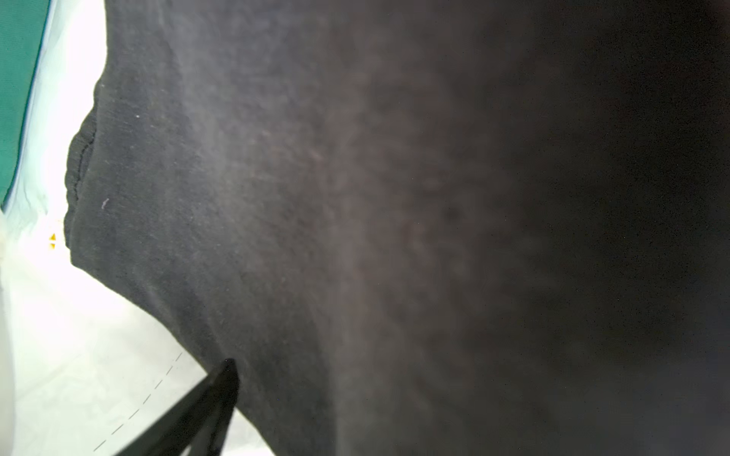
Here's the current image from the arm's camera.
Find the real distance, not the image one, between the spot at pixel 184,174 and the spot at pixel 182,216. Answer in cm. 1.7
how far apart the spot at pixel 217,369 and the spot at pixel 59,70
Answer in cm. 28.1
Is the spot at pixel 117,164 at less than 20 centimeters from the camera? Yes
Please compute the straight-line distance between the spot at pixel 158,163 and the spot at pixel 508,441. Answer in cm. 14.3
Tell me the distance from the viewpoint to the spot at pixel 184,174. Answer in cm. 9.8
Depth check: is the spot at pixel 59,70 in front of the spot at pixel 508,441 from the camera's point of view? No
